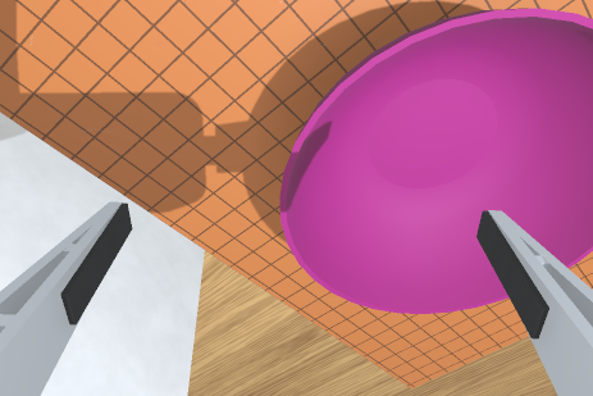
[request] Give the lateral move that would center the gripper on the bowl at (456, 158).
[reply] 0.089 m to the right.
[request] Horizontal alignment with the spot at (428, 291) requires moving which way, left or right?
[reply] Right.
[request] Is the robot's tool lined up with the spot at (377, 3), allowing 0.037 m of error? Write 1 for yes and 0 for no.
[reply] 0
